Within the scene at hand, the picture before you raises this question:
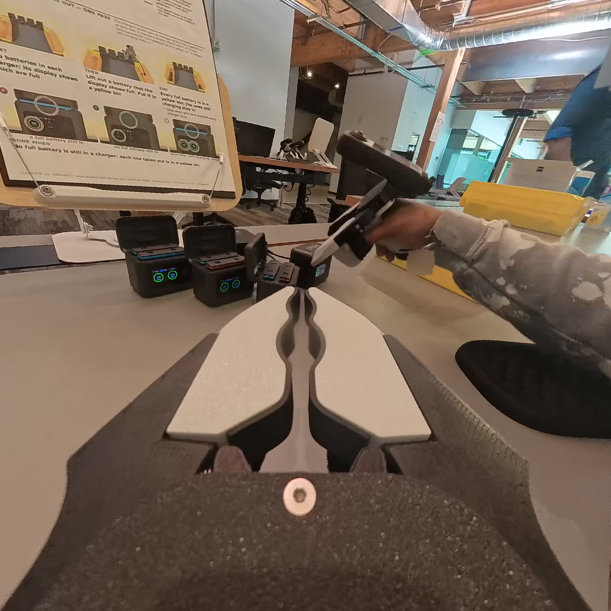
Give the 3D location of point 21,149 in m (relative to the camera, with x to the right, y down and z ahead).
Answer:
(-0.340, -0.186, 0.325)

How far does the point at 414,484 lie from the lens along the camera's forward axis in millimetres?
51

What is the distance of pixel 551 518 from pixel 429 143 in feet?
19.572

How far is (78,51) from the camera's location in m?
0.354

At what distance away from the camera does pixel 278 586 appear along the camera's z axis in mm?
39

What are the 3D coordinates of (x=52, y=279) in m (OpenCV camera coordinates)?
(-0.335, -0.035, 0.358)

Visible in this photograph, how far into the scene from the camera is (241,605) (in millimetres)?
37

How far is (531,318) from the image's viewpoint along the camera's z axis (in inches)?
11.97

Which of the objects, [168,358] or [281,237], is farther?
[281,237]

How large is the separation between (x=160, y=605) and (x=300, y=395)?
0.694ft

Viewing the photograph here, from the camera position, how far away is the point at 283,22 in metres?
4.308

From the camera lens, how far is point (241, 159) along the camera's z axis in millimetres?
1689

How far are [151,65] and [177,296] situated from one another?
347mm

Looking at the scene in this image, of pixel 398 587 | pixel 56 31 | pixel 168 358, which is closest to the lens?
pixel 398 587

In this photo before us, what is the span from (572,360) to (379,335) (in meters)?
0.361

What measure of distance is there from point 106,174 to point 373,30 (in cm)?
682.0

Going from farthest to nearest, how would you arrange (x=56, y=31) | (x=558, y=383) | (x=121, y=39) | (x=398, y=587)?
(x=121, y=39)
(x=56, y=31)
(x=558, y=383)
(x=398, y=587)

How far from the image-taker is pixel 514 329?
16.36 inches

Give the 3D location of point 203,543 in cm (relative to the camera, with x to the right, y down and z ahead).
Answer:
(-1.6, 3.8, 4.2)

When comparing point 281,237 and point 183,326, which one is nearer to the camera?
point 183,326

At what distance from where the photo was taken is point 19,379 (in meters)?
0.215

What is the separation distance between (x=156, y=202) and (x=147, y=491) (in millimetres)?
435

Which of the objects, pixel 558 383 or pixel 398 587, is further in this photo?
pixel 558 383
